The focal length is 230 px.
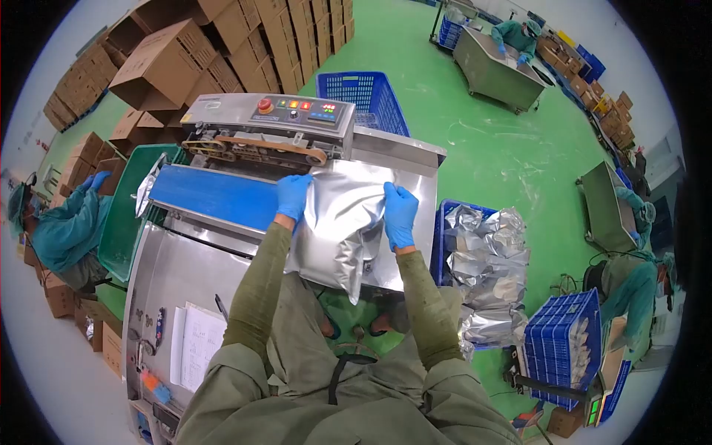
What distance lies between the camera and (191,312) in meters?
0.586

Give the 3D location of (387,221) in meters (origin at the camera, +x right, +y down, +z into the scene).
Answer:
(0.089, -0.021, 0.453)

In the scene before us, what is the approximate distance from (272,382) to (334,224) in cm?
45.6

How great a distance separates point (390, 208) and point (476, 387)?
15.01 inches

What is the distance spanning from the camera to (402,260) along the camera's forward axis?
0.435m

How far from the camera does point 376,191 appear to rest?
49.5 cm

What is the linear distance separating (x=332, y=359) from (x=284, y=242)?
35.8cm

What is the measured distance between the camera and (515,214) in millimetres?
799

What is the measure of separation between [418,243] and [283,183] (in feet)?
3.920

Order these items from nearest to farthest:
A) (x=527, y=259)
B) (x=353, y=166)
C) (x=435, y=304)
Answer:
(x=435, y=304) < (x=353, y=166) < (x=527, y=259)

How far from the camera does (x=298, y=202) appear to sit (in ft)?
1.558

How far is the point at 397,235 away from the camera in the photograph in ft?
1.423

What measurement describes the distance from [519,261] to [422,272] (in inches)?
25.51

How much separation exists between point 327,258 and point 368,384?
373 millimetres

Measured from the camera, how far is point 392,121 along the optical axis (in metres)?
1.108

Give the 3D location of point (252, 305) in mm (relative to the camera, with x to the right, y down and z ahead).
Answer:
(-156, 127, 359)

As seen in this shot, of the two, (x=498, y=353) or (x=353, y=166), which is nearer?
(x=353, y=166)

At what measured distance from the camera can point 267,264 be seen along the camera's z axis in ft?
1.325

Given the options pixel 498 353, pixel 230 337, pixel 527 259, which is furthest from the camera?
pixel 498 353

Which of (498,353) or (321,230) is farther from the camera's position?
(498,353)

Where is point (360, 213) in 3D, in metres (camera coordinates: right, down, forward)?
(0.036, -0.040, 0.475)

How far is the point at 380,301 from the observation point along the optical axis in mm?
1066

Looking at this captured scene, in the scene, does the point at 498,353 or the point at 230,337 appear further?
the point at 498,353
